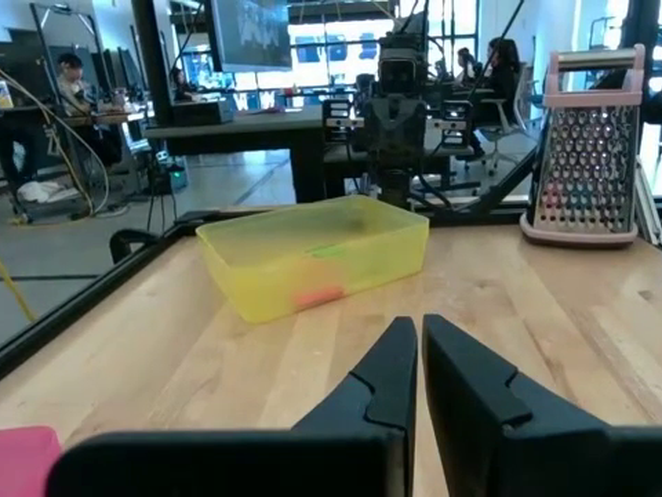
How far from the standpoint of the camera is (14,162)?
4.12 metres

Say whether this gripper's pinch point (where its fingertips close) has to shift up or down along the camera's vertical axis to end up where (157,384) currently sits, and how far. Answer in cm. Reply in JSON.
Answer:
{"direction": "down", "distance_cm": 10.1}

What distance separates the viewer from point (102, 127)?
13.974ft

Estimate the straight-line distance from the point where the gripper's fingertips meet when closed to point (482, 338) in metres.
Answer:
0.34

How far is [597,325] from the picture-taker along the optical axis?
418mm

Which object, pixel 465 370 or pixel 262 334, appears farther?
pixel 262 334

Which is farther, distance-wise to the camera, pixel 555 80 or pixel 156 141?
pixel 156 141

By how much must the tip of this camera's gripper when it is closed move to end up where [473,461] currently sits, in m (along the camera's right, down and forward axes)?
(0.002, 0.013, -0.040)

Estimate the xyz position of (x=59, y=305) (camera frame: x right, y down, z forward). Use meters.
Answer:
(-0.315, 0.067, 0.549)

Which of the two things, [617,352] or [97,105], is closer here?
[617,352]

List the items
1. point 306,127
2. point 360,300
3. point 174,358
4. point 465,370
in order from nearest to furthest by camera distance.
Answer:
1. point 465,370
2. point 174,358
3. point 360,300
4. point 306,127

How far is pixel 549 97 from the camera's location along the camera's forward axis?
575mm

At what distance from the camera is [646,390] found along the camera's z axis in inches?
12.89

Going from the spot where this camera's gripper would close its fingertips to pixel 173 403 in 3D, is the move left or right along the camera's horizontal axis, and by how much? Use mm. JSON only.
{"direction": "left", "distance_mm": 151}

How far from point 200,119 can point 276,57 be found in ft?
1.16

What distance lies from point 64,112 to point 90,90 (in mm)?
415

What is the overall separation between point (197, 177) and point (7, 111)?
1580 millimetres

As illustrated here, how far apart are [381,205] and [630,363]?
1.232ft

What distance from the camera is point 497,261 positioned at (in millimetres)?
586

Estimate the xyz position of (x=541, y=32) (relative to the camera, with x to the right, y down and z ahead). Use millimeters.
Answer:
(1869, -1918, 3804)

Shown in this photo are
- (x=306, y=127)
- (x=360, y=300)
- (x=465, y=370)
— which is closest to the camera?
(x=465, y=370)

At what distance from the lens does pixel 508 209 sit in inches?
29.00

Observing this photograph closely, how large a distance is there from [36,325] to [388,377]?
0.55 metres

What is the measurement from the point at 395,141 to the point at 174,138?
76.1 cm

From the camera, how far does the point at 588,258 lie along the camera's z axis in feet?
1.85

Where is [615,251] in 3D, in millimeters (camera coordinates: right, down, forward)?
(394, 5, 580)

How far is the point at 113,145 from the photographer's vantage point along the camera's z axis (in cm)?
439.5
